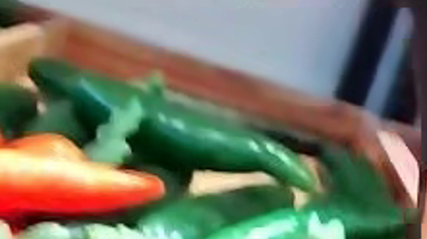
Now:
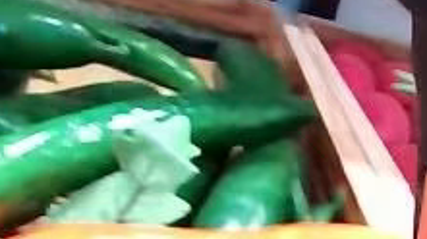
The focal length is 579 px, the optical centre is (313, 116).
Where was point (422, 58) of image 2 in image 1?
on the gripper
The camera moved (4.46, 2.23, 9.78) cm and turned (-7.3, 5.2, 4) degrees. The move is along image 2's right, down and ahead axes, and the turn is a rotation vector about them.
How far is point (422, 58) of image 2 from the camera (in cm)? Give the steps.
In image 1: it moves with the camera, so can't triangulate
Estimated depth: about 6.4 cm
